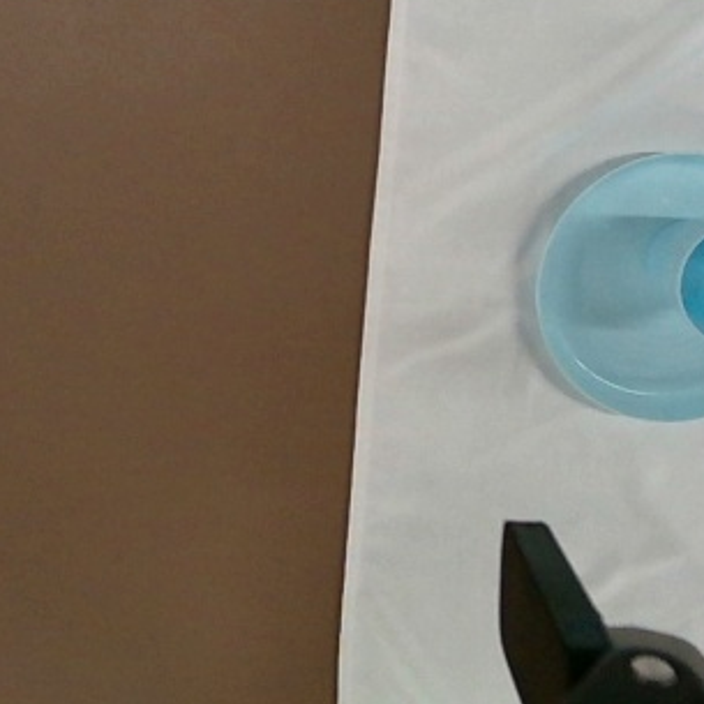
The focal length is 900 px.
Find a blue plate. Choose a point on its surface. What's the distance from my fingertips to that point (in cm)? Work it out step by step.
Where the fingertips would meet: pixel (237, 572), depth ≈ 16.4 cm
Blue plate: pixel (647, 368), depth ≈ 61.9 cm
Ahead = object depth - fingertip depth = 61.9 - 16.4 = 45.5 cm
Right of the fingertips ≈ 25.6 cm
Down from the fingertips ≈ 3.1 cm
Total distance = √(ahead² + right² + down²) = √(45.5² + 25.6² + 3.1²) = 52.3 cm
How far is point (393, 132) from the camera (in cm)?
60.4
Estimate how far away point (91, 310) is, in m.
0.63
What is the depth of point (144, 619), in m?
0.67
